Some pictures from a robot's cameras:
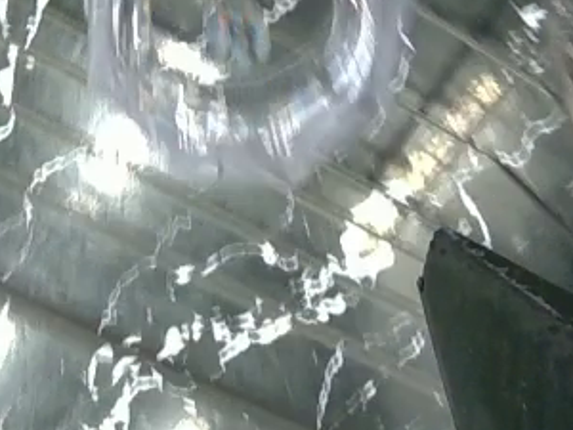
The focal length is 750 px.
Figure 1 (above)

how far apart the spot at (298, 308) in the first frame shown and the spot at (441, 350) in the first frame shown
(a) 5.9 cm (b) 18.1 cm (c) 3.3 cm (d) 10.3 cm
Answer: b
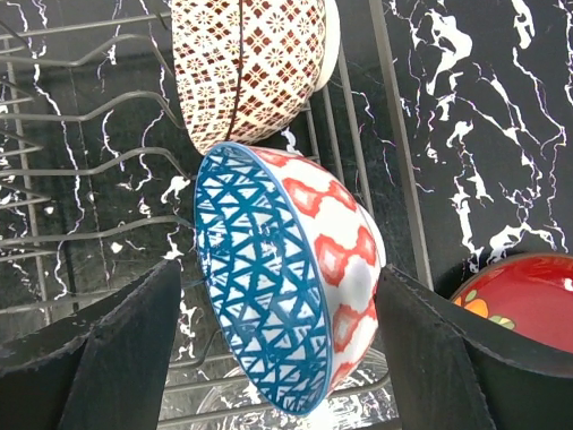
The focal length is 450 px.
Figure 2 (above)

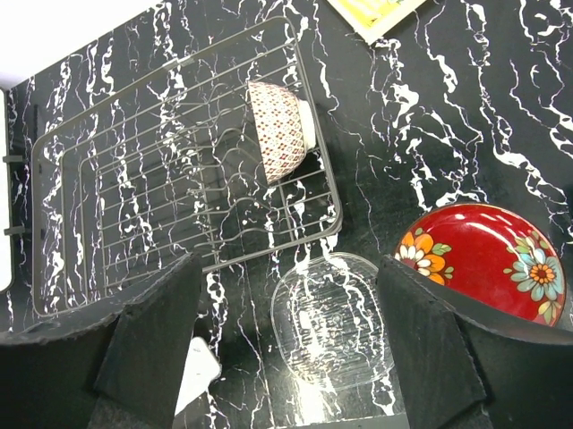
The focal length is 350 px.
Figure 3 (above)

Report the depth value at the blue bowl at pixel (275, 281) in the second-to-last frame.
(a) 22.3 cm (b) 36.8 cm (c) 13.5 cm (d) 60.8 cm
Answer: a
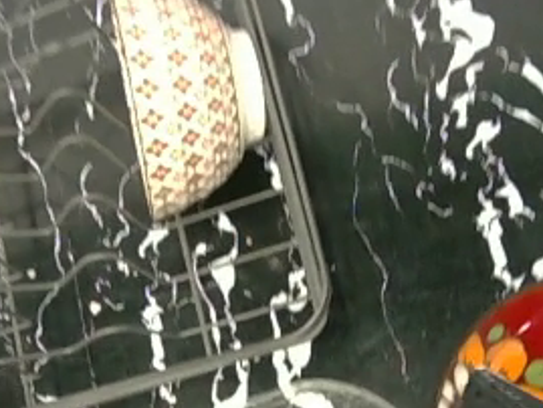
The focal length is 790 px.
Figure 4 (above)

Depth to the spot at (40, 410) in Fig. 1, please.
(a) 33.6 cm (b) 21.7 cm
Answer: a
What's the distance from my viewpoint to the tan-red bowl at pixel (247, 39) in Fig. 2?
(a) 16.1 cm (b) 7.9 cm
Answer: a
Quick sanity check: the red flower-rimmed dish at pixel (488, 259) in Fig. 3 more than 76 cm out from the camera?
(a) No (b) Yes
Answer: a
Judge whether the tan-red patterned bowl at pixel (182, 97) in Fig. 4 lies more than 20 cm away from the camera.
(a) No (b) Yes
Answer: b
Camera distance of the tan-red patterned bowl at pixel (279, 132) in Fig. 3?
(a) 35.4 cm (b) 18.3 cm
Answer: a
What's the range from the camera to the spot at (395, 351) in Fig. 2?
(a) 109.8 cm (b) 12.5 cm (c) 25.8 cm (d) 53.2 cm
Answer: b
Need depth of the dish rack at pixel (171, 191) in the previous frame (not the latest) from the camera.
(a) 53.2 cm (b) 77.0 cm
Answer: a
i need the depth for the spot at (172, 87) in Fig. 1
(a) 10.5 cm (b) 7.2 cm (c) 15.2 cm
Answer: c
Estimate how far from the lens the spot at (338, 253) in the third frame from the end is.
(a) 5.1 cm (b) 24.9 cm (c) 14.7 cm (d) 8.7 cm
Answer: c
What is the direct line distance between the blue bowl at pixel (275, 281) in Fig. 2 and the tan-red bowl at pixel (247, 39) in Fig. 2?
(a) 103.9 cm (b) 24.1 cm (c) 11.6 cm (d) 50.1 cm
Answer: c
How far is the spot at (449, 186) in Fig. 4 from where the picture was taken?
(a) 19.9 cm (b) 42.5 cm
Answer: b
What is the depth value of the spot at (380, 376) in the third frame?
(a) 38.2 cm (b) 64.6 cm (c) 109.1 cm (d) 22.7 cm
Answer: a
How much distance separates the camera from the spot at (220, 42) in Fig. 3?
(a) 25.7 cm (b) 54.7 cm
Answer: b
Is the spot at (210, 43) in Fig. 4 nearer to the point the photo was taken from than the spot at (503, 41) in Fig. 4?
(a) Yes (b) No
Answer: a
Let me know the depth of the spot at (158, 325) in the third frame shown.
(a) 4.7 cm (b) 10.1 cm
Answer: b
